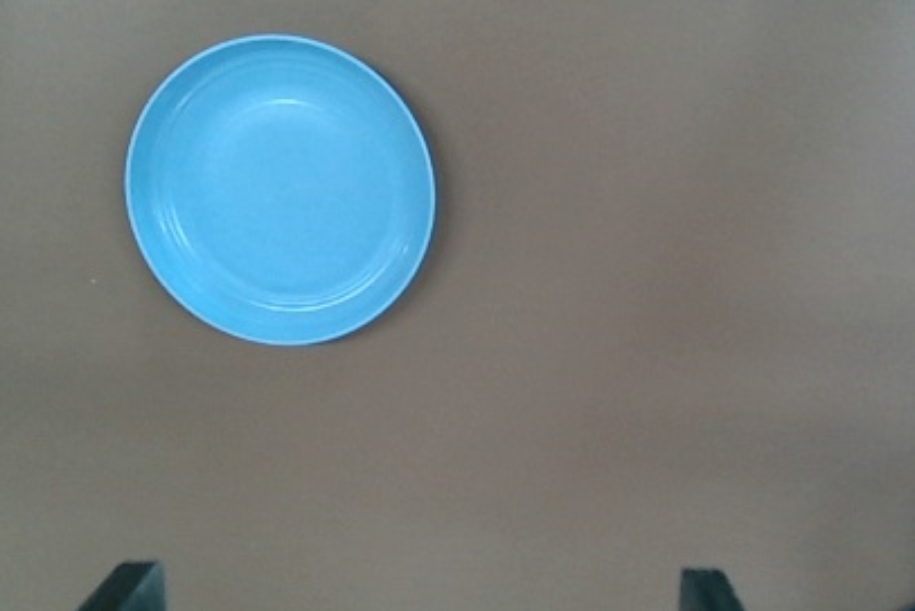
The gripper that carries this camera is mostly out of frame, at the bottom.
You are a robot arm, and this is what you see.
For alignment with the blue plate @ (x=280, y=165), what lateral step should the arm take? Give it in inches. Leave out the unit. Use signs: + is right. -4.8
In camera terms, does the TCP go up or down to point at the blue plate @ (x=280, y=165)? up
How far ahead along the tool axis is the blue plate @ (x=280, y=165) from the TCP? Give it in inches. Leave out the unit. 16.7
